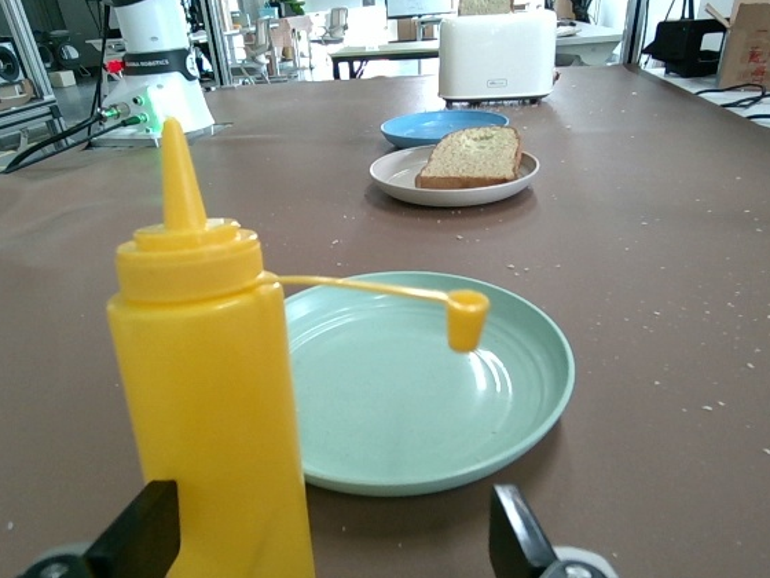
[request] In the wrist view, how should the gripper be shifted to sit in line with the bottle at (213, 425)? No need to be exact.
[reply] left 3cm, up 4cm
